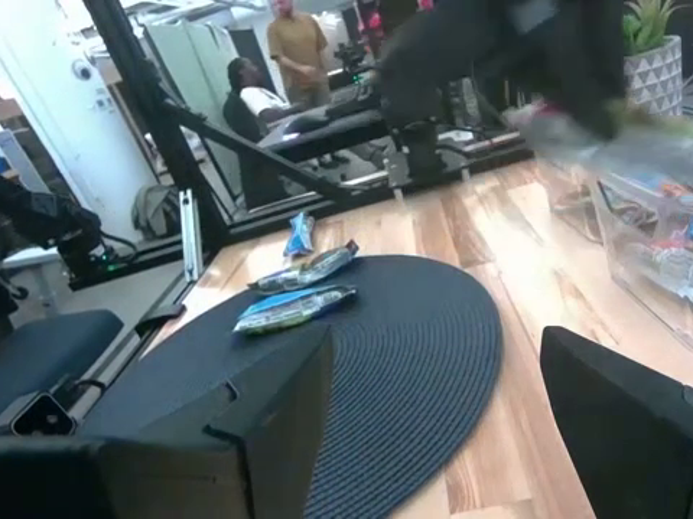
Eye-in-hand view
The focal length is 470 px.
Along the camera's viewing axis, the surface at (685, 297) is 0.306 m out.
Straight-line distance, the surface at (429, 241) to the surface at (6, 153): 4.174 m.
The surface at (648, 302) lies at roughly 0.326 m from the camera.
